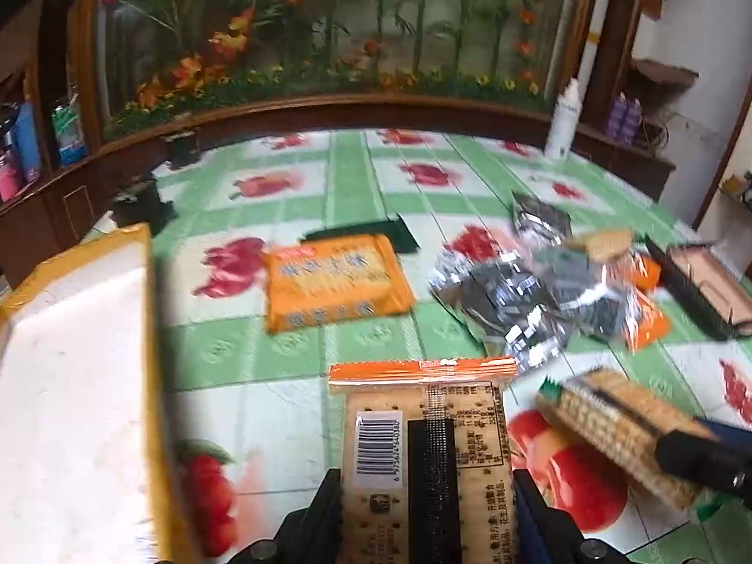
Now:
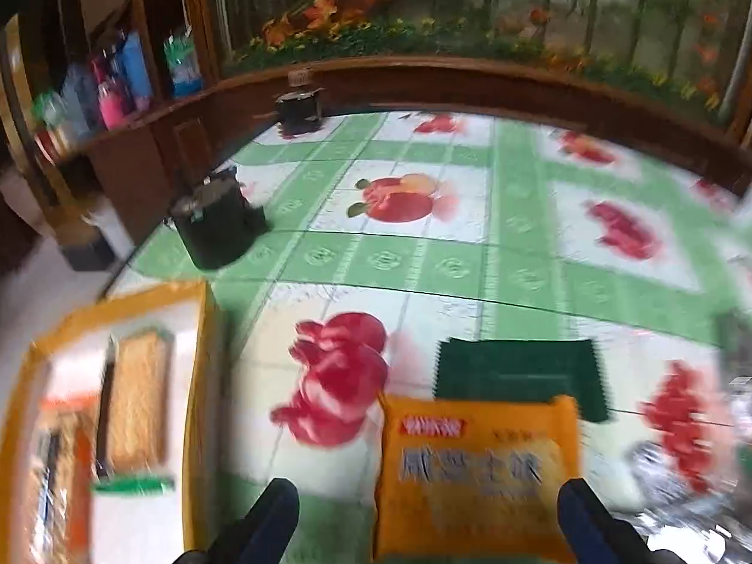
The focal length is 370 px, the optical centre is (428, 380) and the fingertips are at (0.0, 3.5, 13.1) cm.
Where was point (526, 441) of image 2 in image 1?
[354, 250]
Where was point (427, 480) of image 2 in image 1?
[295, 275]
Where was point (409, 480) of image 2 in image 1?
[284, 278]
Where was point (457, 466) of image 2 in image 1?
[313, 266]
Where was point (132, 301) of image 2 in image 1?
[94, 247]
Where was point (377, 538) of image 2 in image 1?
[270, 312]
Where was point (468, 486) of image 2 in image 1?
[322, 273]
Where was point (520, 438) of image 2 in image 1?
[350, 249]
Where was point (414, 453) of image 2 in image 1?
[285, 265]
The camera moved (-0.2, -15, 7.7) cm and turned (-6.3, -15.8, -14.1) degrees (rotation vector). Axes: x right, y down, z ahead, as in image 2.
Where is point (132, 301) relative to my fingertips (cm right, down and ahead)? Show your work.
In image 1: (94, 247)
Lens distortion: too large to triangulate
Depth by eye ≈ 17.6 cm
Right of the camera ≈ -19.0 cm
Down from the camera ≈ -5.1 cm
From the fingertips = (right, down, depth) - fingertips = (-19.0, -5.1, 17.6) - (0.0, 3.5, 13.1) = (-19.0, -8.6, 4.5) cm
If I closed now, would that point be between the fingertips? no
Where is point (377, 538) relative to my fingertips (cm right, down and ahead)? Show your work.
In image 1: (270, 312)
Lens distortion: too large to triangulate
Depth by eye ≈ 14.5 cm
Right of the camera ≈ -2.2 cm
Down from the camera ≈ 6.7 cm
From the fingertips = (right, down, depth) - fingertips = (-2.2, 6.7, 14.5) - (0.0, 3.5, 13.1) = (-2.2, 3.2, 1.4) cm
If I closed now, would that point be between the fingertips? no
